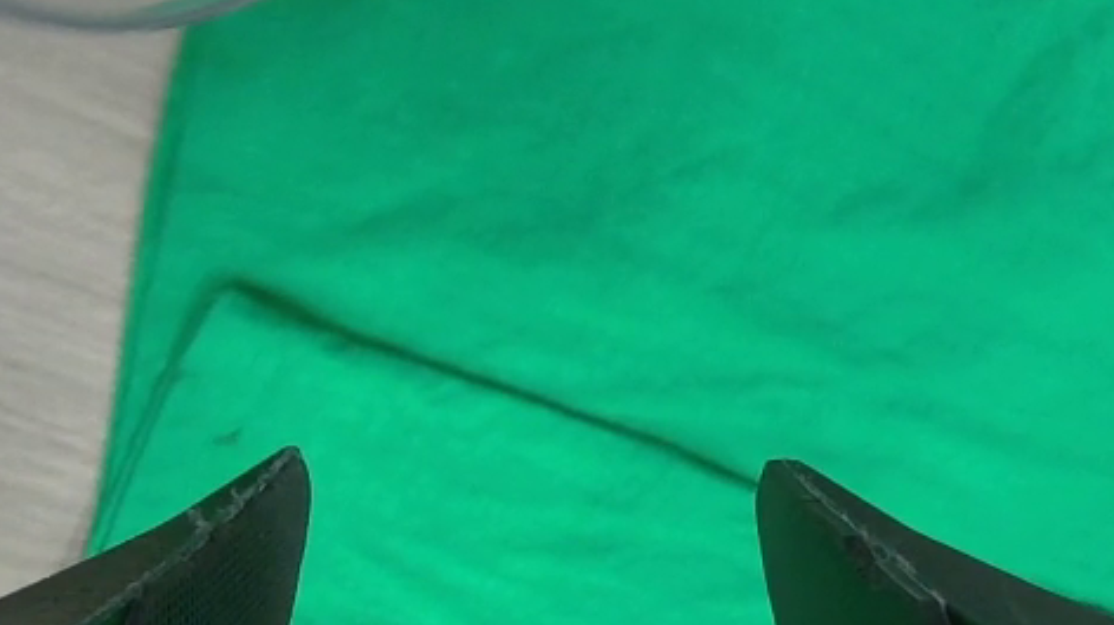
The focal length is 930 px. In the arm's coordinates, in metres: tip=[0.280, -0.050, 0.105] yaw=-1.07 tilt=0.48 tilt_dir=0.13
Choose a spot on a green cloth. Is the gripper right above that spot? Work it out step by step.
Green cloth: pixel (671, 156)
Spot straight below the gripper: (475, 274)
Offset right in the picture: about 0.049 m
Offset up in the picture: about 0.028 m
Picture right, in the arm's axes = (cos(yaw), sin(yaw)) = (cos(-1.07), sin(-1.07)) = (0.480, -0.877)
Picture up, in the arm's axes = (-sin(yaw), cos(yaw)) = (0.877, 0.480)
Move = offset right * picture right + offset up * picture up = 0.049 * (0.480, -0.877) + 0.028 * (0.877, 0.480) = (0.048, -0.030) m
New position = tip + move = (0.280, -0.050) + (0.048, -0.030) = (0.328, -0.080) m
Distance to move = sqrt(0.048^2 + (-0.030)^2) = 0.057 m
Lined up (within 0.02 m)? 0.057 >= 0.02, so no
